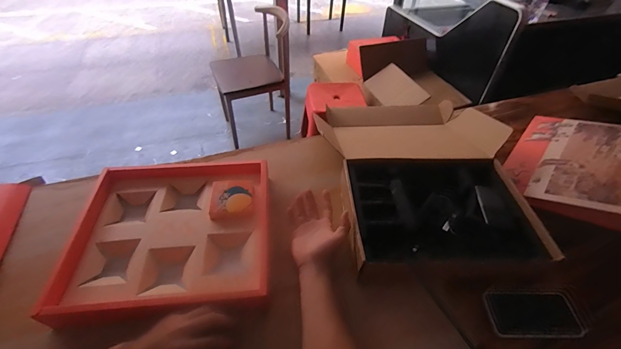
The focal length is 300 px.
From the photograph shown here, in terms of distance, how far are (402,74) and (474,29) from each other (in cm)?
62.4

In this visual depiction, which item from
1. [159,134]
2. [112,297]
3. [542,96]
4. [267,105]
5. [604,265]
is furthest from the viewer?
[267,105]

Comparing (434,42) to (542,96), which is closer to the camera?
(542,96)

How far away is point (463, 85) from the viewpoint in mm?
1973

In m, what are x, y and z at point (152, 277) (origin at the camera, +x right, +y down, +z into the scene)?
(-0.289, 0.189, 0.558)

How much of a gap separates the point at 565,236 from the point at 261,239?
62.8 centimetres

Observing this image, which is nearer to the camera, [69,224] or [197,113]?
[69,224]

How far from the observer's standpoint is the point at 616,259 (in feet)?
1.92

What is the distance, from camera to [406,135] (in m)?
0.98

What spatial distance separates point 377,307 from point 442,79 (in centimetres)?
180.2

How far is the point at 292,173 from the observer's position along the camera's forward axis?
76.5 centimetres

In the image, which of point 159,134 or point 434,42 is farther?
point 159,134

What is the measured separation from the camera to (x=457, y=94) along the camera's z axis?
1802 mm

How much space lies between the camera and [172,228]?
0.61 metres

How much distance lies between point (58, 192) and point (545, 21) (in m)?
1.98

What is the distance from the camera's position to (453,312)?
1.770 ft

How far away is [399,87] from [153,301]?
1513 mm

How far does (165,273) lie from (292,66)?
2543mm

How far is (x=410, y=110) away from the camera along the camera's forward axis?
1.00 metres

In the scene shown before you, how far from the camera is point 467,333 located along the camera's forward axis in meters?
0.52

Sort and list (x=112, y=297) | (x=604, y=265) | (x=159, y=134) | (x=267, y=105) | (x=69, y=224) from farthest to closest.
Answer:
1. (x=267, y=105)
2. (x=159, y=134)
3. (x=69, y=224)
4. (x=604, y=265)
5. (x=112, y=297)

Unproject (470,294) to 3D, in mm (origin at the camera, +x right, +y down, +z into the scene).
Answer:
(294, 220, 559)

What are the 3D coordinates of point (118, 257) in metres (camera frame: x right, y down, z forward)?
(-0.372, 0.162, 0.589)
